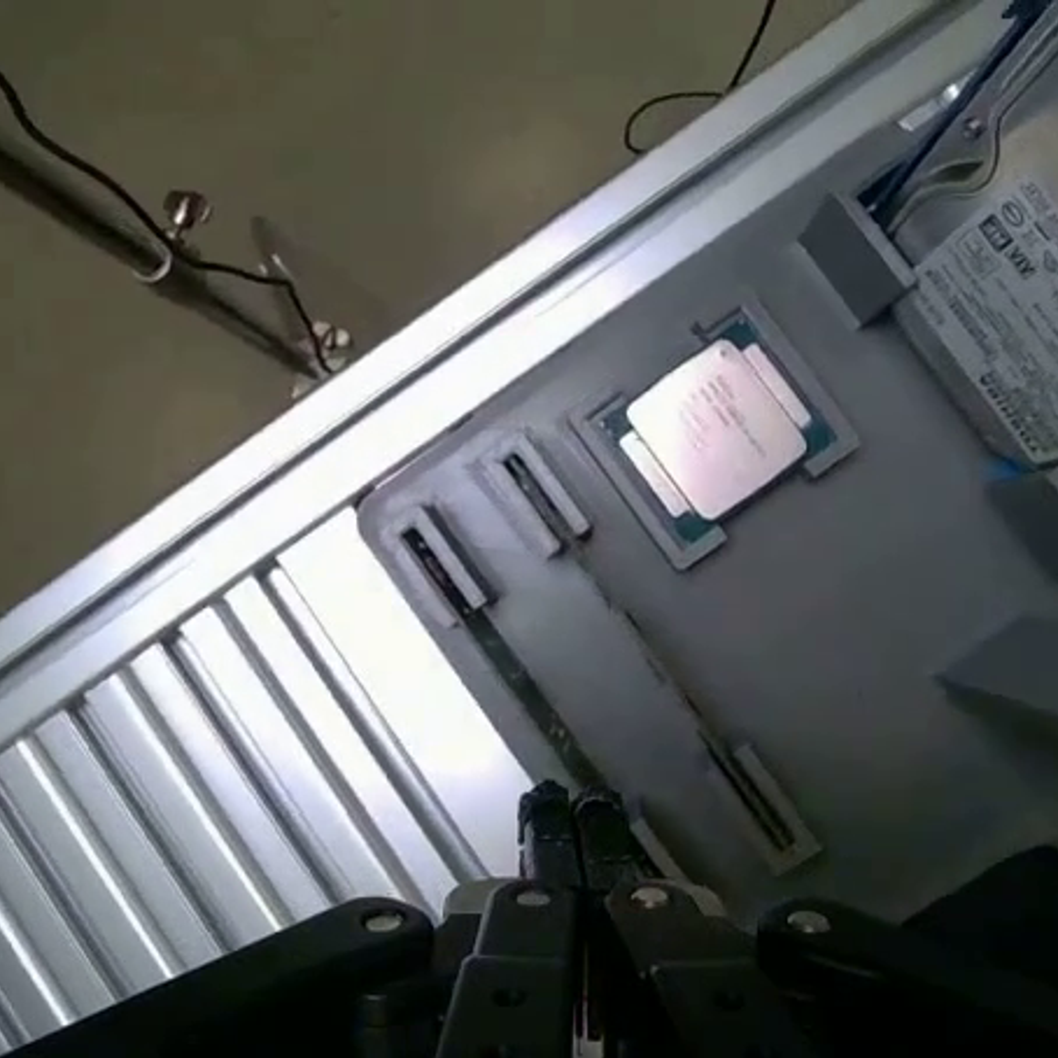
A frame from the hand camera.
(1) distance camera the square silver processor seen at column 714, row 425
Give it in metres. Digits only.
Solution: 0.264
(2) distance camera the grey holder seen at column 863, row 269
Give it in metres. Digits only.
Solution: 0.250
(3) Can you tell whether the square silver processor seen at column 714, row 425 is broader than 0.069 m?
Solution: no
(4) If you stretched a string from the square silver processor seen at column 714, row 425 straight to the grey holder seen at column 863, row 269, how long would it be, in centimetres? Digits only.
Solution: 5.7
